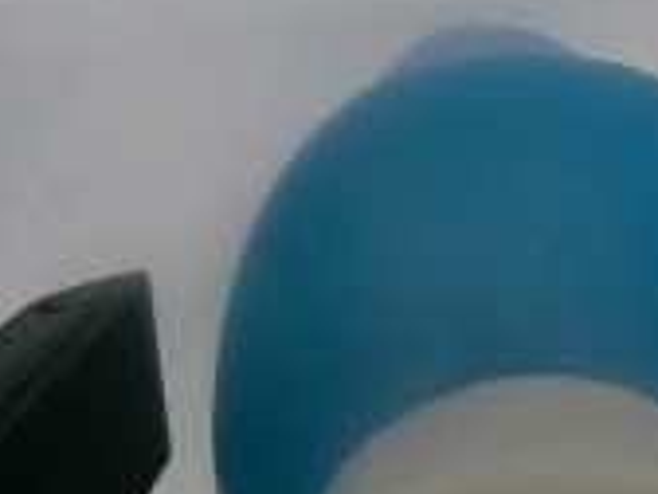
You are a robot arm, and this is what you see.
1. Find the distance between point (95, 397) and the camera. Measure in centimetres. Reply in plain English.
In this image, the depth of point (95, 397) is roughly 8.8 cm.
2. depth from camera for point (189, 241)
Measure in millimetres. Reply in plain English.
Point (189, 241) sits 240 mm from the camera.
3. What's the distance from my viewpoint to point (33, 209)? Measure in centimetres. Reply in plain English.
From the viewpoint of this photo, point (33, 209) is 24.3 cm away.
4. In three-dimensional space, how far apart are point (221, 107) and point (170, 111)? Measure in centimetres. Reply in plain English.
Point (221, 107) and point (170, 111) sit about 1.4 cm from each other.
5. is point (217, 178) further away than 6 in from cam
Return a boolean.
true
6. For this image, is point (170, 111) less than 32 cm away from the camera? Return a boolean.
true
